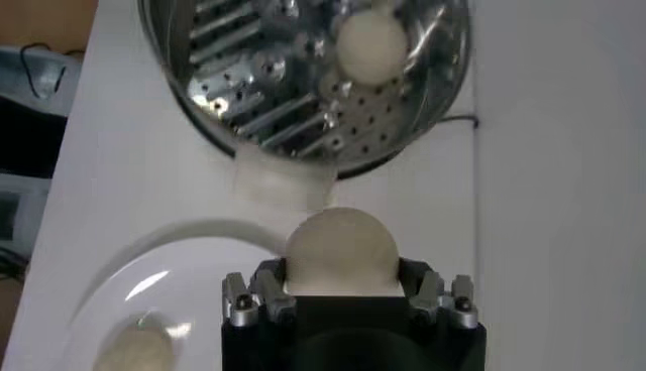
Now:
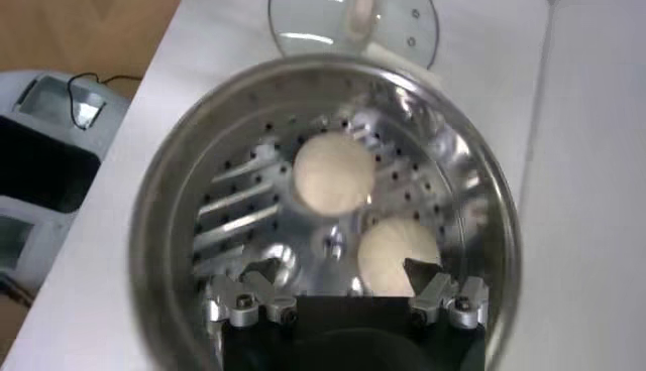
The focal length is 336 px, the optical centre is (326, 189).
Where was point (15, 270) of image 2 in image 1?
[13, 243]
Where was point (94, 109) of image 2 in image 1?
[54, 75]
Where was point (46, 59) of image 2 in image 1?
out of view
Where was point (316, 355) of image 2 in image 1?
on the gripper
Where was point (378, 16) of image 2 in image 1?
out of view
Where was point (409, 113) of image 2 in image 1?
out of view
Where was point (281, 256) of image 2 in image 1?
[271, 61]
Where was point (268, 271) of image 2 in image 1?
on the gripper
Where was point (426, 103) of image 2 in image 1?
out of view
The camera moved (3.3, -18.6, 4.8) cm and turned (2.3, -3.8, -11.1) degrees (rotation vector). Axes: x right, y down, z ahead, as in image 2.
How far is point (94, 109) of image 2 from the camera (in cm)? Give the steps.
Same point in image 1: (54, 75)
Lens distortion: small
Corrected for the turn = (54, 75) rotated by (-2.3, 3.8, 11.1) degrees = (116, 50)
Shift in y = 50 - 109 = -59 px
Pixels from centre = 50 - 189 = -139 px
Depth = (focal length × move down - pixels from centre × move ahead) / shift = (336 × (-18.6) - (-139) × 4.8) / (-59) = (-6249.6 - (-667.2)) / (-59) = -5582.4 / (-59) = 94.6 cm
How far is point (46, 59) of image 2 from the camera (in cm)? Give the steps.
Same point in image 1: out of view, so can't triangulate
Estimated depth ≈ 115.3 cm
